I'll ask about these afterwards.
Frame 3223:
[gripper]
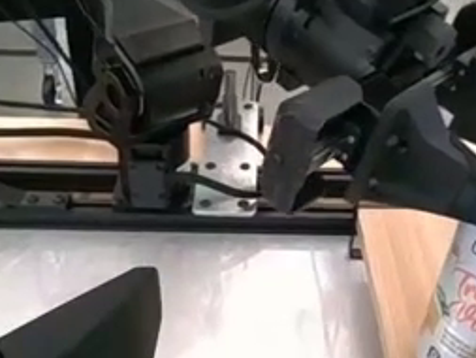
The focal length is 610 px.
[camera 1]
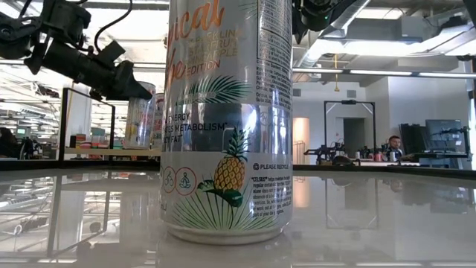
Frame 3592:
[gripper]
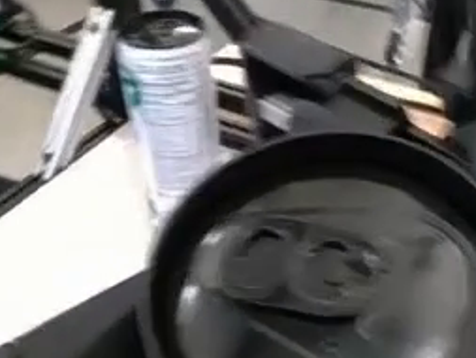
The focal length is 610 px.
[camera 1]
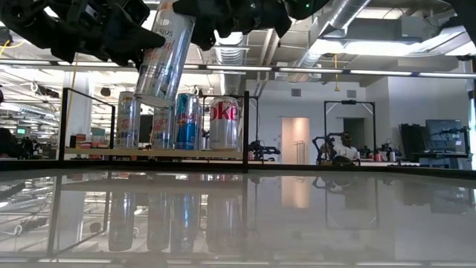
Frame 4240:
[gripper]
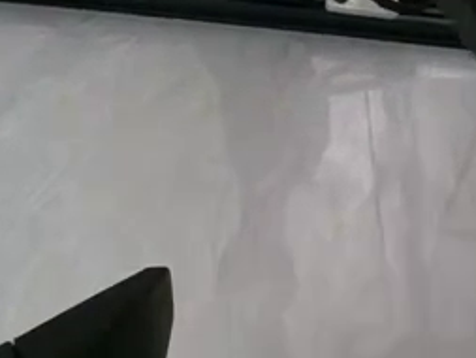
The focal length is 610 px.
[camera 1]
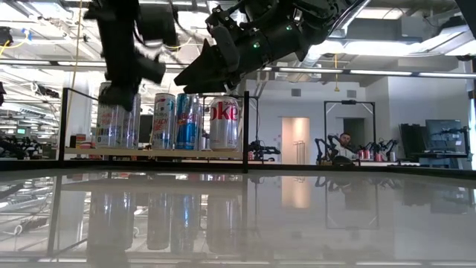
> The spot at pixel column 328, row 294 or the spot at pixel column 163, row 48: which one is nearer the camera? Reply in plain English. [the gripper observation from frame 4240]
The spot at pixel column 328, row 294 is nearer.
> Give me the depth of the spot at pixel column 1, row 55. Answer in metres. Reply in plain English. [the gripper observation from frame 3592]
I'd say 0.681m.
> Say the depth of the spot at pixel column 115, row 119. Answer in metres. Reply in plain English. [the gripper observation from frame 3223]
Its depth is about 0.445m.
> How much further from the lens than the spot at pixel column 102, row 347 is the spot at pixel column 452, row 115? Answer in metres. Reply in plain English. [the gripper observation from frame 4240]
0.292m more distance.
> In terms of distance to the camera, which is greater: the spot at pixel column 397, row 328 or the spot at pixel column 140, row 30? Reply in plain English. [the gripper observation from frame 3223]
It's the spot at pixel column 140, row 30.
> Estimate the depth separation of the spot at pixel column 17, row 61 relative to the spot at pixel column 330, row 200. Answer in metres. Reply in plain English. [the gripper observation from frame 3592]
0.566m farther.
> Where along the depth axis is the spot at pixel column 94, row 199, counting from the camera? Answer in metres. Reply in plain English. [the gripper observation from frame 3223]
That's 0.506m.
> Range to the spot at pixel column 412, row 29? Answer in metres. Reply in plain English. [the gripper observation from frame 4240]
I'd estimate 0.411m.
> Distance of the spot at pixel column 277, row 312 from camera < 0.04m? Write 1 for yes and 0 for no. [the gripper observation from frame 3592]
0
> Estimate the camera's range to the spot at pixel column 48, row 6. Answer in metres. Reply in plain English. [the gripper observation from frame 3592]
It's 2.823m away.
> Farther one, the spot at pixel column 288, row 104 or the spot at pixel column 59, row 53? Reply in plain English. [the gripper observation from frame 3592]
The spot at pixel column 59, row 53, by depth.
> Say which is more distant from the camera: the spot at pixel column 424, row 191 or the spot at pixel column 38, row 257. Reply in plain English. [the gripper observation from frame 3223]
The spot at pixel column 38, row 257 is further.
